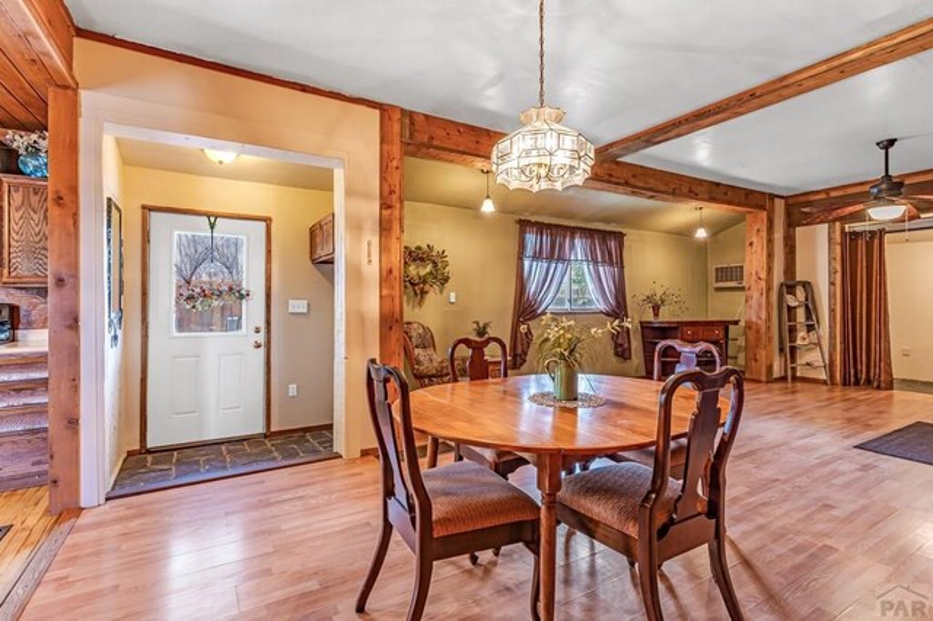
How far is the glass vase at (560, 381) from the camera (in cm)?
215.8
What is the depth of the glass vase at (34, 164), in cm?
314.6
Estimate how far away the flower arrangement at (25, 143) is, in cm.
310.5
